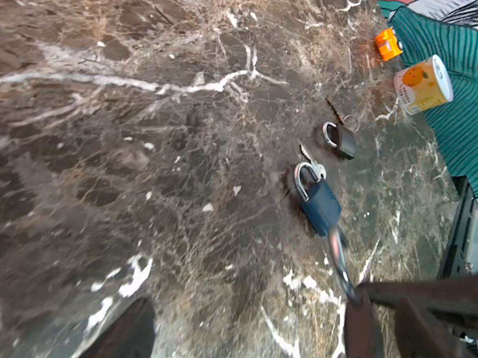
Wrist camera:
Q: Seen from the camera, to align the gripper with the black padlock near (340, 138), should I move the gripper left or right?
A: Right
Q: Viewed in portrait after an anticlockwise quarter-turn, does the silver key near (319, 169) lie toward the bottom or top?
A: Top
